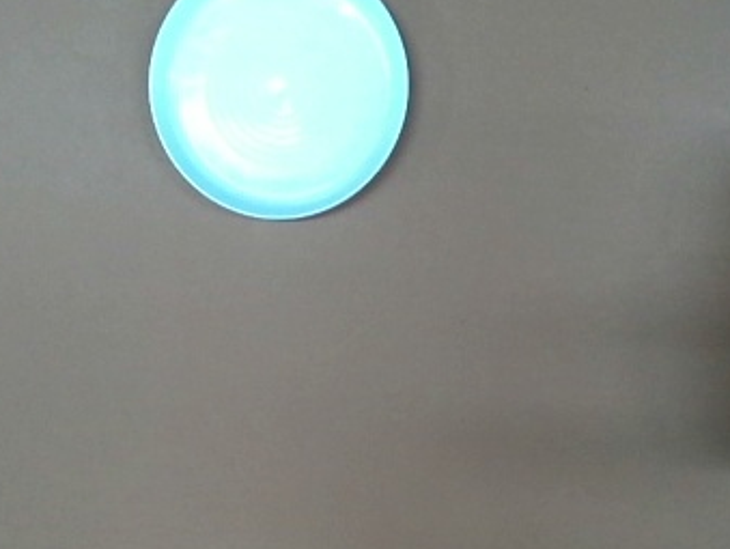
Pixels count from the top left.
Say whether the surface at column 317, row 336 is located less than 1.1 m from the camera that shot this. Yes.
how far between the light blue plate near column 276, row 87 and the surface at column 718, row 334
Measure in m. 0.373 m.
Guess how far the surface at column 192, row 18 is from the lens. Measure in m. 0.606 m.
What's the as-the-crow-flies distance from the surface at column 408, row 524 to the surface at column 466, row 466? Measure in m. 0.066 m.
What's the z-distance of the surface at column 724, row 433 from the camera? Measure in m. 0.628 m.
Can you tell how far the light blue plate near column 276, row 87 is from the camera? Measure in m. 0.614 m.
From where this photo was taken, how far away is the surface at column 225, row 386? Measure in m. 0.641 m.
